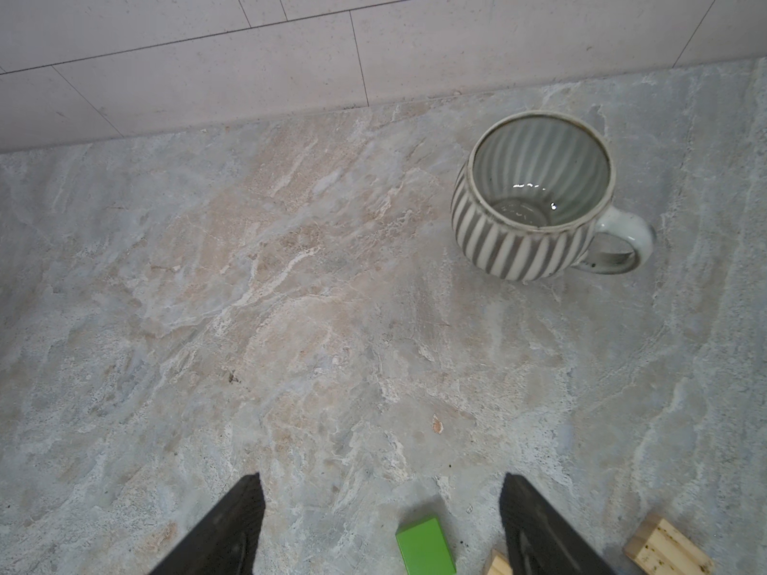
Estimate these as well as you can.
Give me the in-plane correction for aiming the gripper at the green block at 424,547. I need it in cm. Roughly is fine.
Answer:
3 centimetres right / 13 centimetres down
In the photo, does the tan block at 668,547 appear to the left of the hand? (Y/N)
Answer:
N
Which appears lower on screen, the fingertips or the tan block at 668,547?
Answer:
the tan block at 668,547
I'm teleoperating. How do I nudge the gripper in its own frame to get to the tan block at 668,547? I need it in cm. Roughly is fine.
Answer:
17 centimetres right / 11 centimetres down / 5 centimetres forward
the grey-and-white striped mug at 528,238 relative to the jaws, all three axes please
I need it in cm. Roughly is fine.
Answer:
9 centimetres right / 3 centimetres up / 13 centimetres forward
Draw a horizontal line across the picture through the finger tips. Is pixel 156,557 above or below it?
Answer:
below
